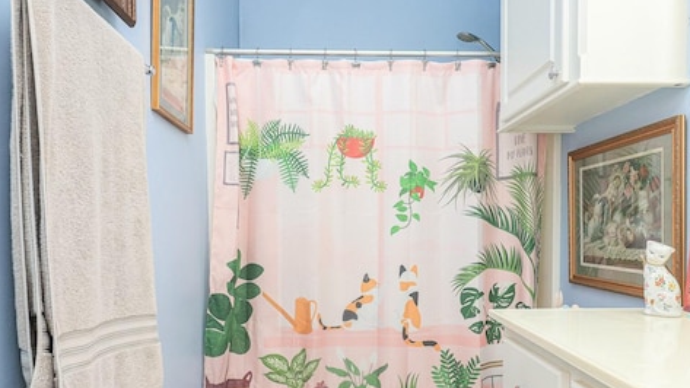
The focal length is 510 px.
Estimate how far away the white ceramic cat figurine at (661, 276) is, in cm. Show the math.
Edge pixels: (659, 242), (664, 316)
True span ≈ 18.6 cm
Span in pixels = √((664 - 659)² + (316 - 242)²) = 74 px
Distance = focal length · true span / span in pixels = 510 · 18.6 / 74 = 128.2 cm
